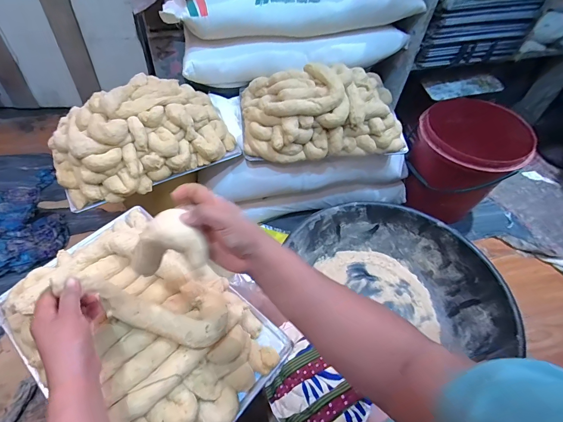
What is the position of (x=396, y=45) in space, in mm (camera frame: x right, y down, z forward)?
(360, -533, 1065)

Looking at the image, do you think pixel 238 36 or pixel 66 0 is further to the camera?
pixel 66 0

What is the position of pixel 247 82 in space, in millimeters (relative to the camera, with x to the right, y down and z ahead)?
(-115, -411, 1003)

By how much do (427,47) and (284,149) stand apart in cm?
60.0

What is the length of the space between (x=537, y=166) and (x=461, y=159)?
0.627m

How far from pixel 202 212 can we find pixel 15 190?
1.100m

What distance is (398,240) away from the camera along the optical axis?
997 millimetres

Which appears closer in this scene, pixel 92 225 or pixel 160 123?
pixel 160 123

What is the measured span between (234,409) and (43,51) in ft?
4.637

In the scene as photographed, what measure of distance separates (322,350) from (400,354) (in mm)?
86

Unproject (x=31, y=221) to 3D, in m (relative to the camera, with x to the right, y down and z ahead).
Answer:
(-0.833, 0.037, 0.957)

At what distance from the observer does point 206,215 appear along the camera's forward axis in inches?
13.45

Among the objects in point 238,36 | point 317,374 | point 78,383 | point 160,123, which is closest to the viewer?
point 78,383

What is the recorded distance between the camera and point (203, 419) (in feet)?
1.463

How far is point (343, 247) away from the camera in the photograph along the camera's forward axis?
1031mm

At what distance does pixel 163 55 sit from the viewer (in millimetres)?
1240

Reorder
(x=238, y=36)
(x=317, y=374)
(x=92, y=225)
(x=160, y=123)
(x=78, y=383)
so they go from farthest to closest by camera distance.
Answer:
1. (x=92, y=225)
2. (x=238, y=36)
3. (x=160, y=123)
4. (x=317, y=374)
5. (x=78, y=383)

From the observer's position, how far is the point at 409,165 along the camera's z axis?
1065 millimetres

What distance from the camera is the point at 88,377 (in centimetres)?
32.1

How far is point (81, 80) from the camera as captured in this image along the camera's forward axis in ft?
4.039

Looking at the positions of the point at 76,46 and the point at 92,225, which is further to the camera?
the point at 76,46

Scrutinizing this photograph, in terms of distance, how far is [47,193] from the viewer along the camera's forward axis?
1.051 m

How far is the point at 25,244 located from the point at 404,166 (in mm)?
1221
